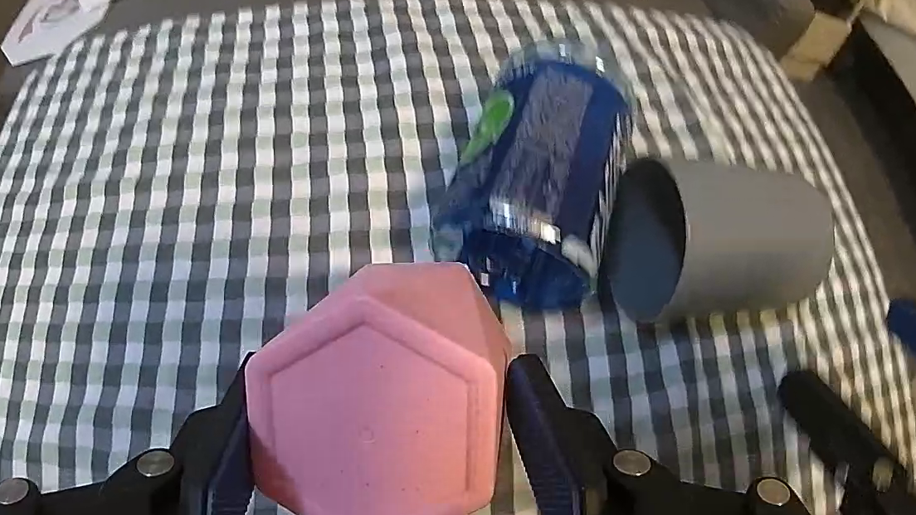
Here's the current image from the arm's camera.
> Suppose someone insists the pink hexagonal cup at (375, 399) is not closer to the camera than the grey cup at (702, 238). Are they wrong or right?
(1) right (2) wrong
(2) wrong
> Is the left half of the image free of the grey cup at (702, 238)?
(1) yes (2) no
(1) yes
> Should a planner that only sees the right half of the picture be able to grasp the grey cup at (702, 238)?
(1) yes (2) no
(1) yes
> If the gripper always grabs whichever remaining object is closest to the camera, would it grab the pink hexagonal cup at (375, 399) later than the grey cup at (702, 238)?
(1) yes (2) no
(2) no
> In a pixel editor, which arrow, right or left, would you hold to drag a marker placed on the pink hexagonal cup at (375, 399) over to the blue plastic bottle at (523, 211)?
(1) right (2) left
(1) right
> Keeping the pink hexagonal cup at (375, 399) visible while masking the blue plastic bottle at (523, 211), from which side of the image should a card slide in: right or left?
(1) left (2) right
(2) right
